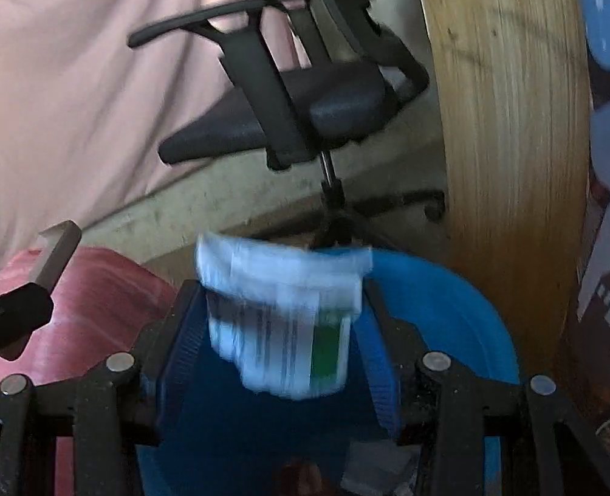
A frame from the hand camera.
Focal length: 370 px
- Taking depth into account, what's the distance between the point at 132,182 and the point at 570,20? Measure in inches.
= 45.5
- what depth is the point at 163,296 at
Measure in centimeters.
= 39.3
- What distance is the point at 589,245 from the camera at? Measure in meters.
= 0.195
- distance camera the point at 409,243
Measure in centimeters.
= 99.4
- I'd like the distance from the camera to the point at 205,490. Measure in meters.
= 0.231
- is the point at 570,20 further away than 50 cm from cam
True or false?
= false
